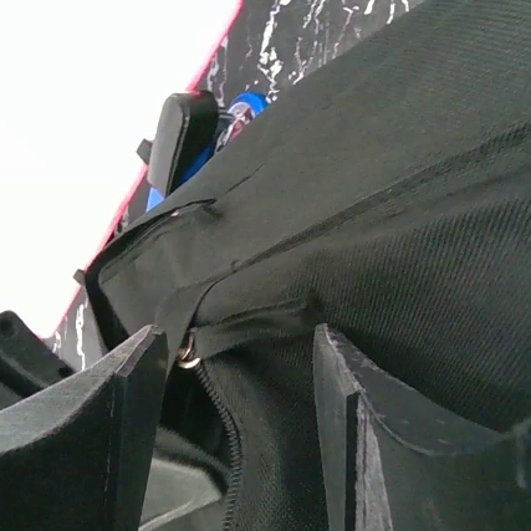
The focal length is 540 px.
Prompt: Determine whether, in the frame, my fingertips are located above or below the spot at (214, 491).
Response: above

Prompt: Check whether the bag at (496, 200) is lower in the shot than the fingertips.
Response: no

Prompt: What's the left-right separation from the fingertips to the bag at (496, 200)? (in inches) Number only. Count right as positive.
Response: +2.3

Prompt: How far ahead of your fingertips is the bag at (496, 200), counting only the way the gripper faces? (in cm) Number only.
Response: 0.6

